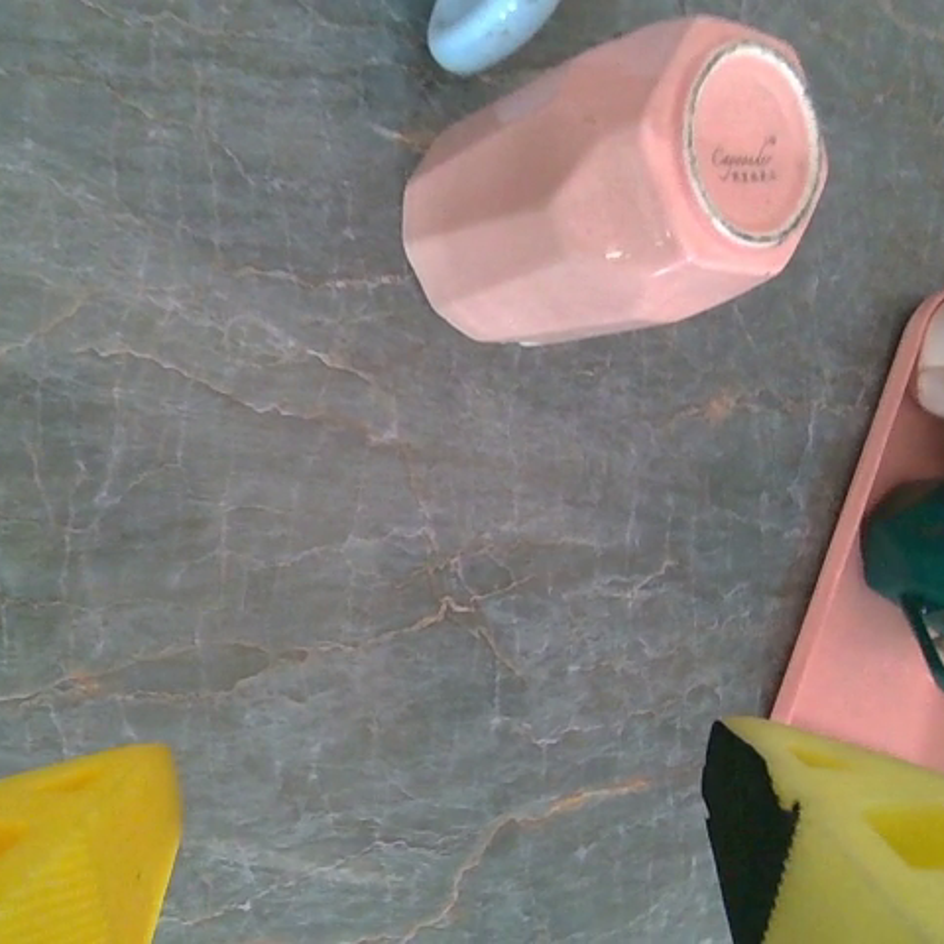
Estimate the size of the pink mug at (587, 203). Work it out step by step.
True span ≈ 12.4 cm
Edges: (416, 272), (813, 113)
Span in pixels = √((813 − 416)² + (272 − 113)²) = 428 px
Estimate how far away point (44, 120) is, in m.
0.216
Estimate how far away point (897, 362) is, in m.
0.379
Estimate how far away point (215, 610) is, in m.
0.249
